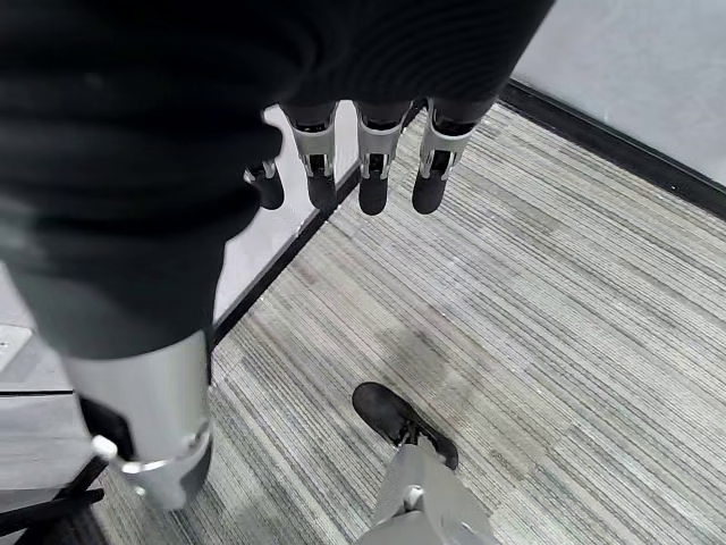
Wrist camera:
From the viewpoint of this photo, the spot at pixel (622, 269) is 554 mm away.
From the viewpoint of this photo, the spot at pixel (498, 470) is 533 mm away.
From the viewpoint of this photo, the spot at pixel (234, 378) is 676 mm away.
From the viewpoint of this photo, the spot at pixel (573, 109) is 587 mm away.
From the viewpoint of this photo, the spot at pixel (505, 459) is 534 mm away.
From the viewpoint of this photo, the spot at pixel (323, 442) is 605 mm away.
From the viewpoint of this photo, the spot at pixel (68, 233) is 47 mm away.
